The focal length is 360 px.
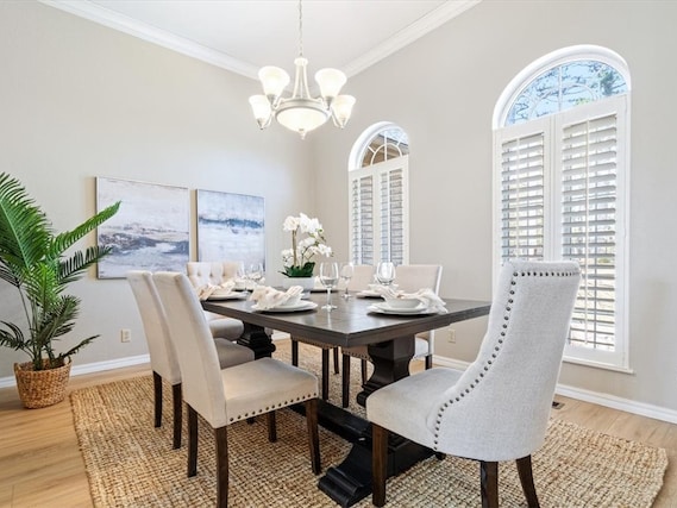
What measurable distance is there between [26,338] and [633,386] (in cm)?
457

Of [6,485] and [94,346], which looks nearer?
[6,485]

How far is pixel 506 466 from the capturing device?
180 cm

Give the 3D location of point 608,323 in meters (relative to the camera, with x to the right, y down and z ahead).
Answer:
(1.84, 0.47, 2.57)

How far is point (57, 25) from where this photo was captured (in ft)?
10.2

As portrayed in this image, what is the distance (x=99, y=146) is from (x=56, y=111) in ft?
1.35

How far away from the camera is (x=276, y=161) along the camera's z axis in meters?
4.69

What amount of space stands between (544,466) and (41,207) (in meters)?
4.01

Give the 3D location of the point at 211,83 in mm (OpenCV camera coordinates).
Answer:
(-1450, -1932, 4059)

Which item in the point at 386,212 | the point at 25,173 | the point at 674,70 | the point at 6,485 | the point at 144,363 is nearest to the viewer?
the point at 6,485

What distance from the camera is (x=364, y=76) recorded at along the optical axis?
4319mm

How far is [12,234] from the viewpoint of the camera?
2331 mm

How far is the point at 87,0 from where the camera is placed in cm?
318

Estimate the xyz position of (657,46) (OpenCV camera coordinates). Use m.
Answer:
(1.99, -1.29, 2.36)

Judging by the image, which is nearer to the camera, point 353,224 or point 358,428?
point 358,428

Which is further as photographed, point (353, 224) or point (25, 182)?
point (353, 224)

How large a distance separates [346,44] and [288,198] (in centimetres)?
191

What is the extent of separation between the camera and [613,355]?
2.56 m

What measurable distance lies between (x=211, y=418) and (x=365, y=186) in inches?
135

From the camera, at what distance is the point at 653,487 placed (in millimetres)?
1646

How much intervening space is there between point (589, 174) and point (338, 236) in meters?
2.75

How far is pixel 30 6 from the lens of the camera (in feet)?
9.72

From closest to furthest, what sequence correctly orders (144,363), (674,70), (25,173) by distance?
(674,70) < (25,173) < (144,363)
